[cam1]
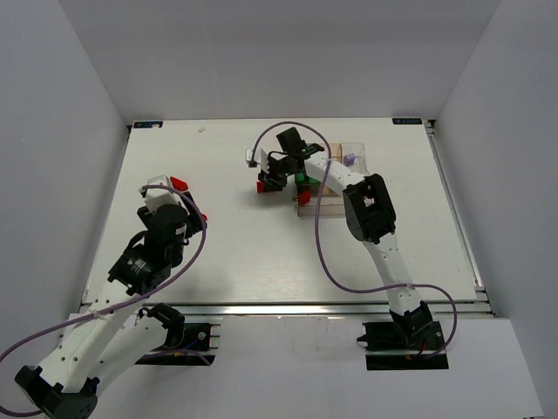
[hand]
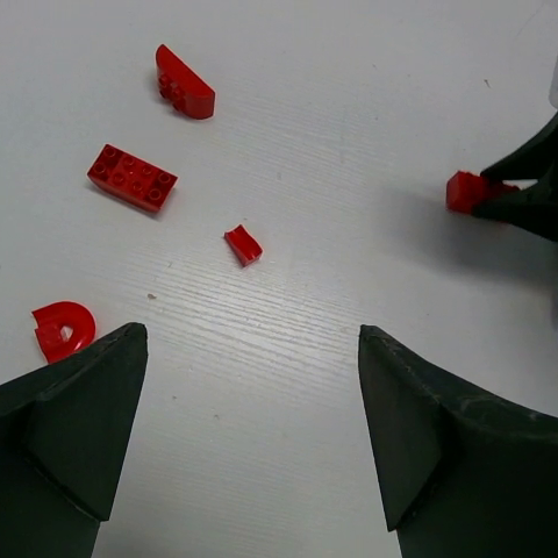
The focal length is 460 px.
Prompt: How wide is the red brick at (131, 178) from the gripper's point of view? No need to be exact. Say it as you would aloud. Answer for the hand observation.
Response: four centimetres

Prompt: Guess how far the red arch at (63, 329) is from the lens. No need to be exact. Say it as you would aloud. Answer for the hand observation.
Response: thirty-three centimetres

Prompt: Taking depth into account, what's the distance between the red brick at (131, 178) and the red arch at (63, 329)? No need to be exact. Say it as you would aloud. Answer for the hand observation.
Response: thirteen centimetres

